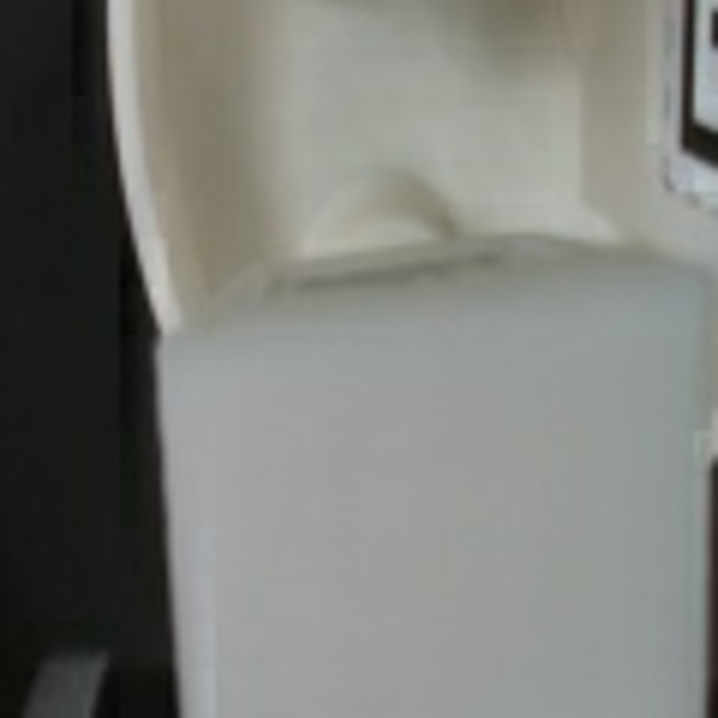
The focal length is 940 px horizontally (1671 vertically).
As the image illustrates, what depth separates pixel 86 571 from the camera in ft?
0.561

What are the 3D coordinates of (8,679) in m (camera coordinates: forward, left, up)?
(0.174, 0.063, -0.032)

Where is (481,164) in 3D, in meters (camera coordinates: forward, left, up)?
(0.133, -0.017, 0.016)

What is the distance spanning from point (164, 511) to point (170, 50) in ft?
0.196

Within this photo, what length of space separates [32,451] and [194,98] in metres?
0.061

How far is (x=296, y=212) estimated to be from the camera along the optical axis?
0.436ft

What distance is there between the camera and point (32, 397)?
0.166 meters

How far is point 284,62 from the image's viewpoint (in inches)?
5.11

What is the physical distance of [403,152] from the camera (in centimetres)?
13.3

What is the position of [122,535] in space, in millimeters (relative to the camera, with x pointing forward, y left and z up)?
(170, 42, -17)

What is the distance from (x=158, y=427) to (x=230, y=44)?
5.3cm

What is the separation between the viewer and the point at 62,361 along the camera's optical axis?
0.542 feet

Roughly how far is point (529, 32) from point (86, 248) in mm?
78

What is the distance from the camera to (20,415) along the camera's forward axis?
0.546 feet

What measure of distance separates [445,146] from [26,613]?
92 mm

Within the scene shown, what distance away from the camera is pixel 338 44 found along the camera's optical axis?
130mm

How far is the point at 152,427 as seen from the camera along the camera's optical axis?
167 millimetres
